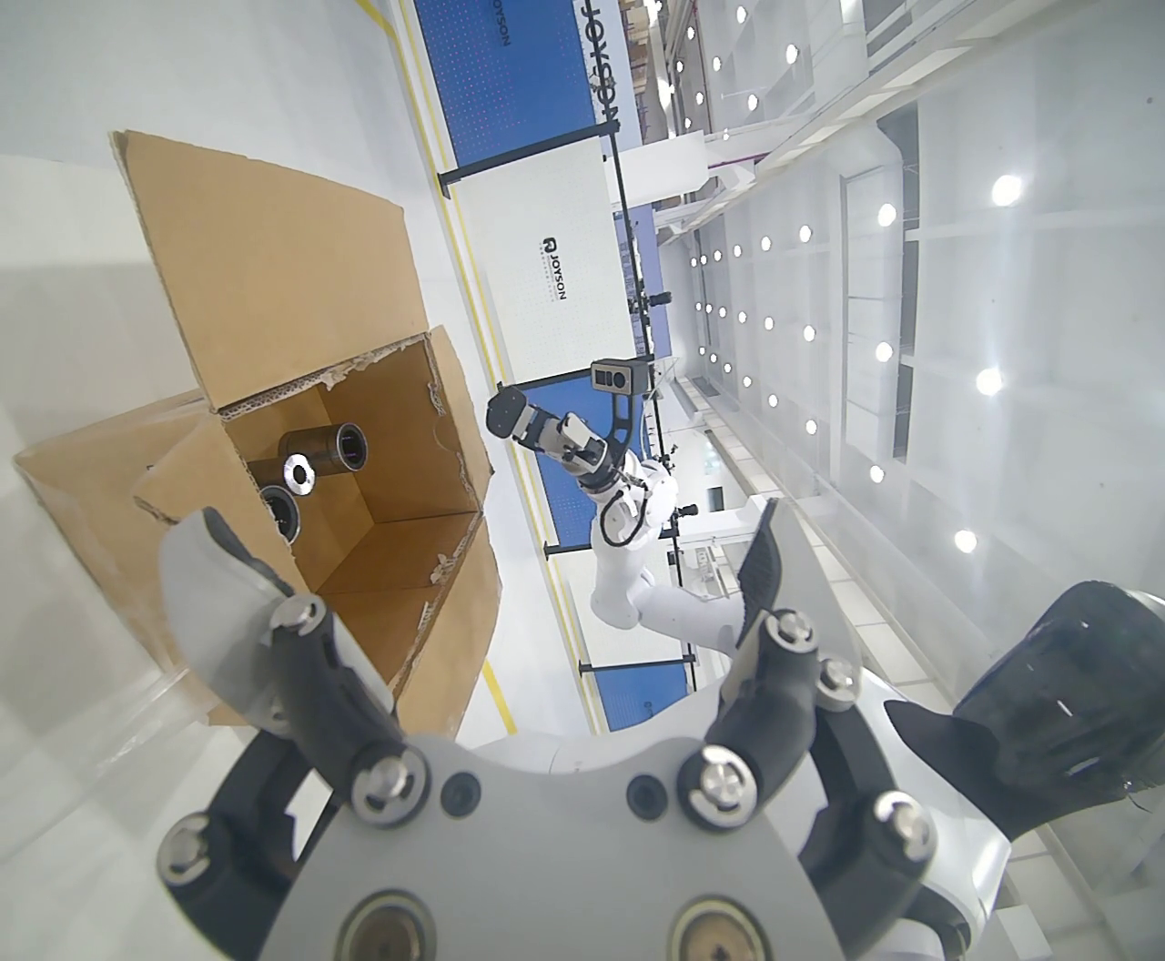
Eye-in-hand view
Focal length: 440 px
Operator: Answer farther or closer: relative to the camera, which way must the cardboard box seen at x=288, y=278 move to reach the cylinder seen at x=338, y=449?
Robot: farther
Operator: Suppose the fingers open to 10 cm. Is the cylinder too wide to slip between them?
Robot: no
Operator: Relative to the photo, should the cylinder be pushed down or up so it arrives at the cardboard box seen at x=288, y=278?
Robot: up
